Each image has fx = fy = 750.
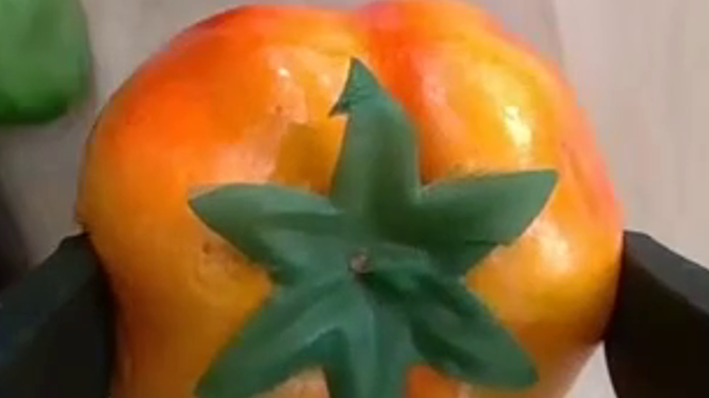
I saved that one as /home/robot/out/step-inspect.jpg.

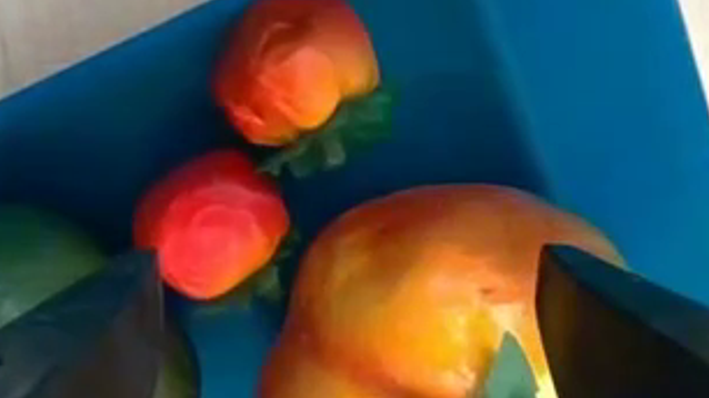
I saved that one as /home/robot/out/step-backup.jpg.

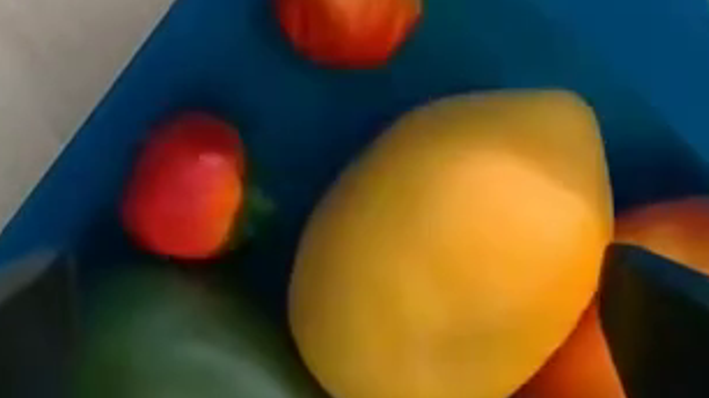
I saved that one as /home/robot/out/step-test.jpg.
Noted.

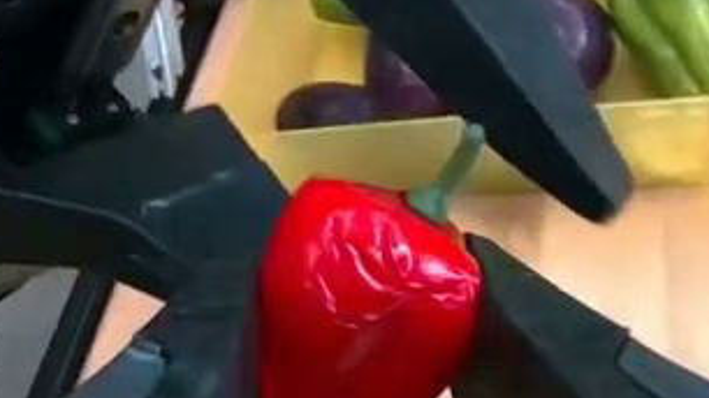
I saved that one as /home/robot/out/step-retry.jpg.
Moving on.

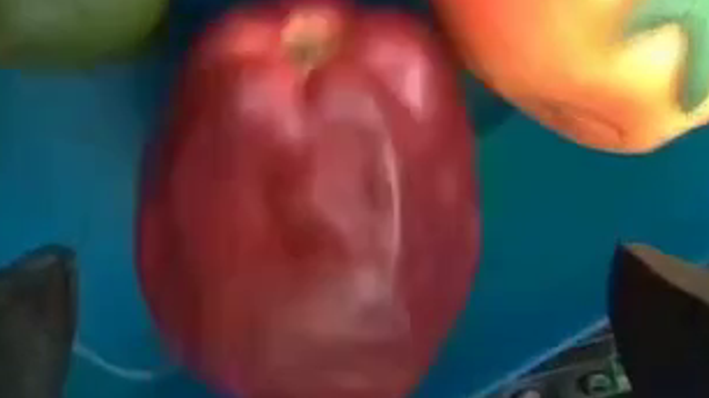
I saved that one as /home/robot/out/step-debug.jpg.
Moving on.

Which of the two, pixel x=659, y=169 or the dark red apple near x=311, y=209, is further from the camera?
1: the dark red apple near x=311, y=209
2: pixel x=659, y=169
2
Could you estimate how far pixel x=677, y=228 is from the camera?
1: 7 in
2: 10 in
1
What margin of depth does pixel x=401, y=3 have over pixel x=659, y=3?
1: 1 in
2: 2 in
2
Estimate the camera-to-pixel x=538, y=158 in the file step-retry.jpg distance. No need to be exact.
4 in
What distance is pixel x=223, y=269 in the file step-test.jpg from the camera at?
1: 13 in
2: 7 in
2
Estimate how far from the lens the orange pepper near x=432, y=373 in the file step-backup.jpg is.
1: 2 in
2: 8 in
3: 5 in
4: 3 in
3
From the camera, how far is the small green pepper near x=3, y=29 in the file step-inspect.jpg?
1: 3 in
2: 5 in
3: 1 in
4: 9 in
2
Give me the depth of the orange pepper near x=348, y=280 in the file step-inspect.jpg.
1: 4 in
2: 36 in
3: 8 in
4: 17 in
1
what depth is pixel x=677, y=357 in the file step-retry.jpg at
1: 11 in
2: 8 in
1
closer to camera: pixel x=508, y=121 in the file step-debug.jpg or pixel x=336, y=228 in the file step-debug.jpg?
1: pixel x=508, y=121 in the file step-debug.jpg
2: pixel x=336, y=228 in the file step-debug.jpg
2
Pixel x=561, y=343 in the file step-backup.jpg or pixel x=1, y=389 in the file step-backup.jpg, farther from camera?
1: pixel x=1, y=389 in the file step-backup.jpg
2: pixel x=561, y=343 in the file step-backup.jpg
2
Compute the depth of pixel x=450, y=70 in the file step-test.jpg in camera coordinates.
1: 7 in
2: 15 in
1
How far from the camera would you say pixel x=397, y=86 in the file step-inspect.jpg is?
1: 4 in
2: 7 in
1
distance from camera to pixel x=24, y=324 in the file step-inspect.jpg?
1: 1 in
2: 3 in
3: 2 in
2
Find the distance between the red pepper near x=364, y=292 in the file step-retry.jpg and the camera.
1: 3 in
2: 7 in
1
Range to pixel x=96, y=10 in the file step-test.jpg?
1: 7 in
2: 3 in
1
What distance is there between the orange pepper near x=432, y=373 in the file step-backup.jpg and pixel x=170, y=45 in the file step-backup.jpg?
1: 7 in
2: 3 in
2
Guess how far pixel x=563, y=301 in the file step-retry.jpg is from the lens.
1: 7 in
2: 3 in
2
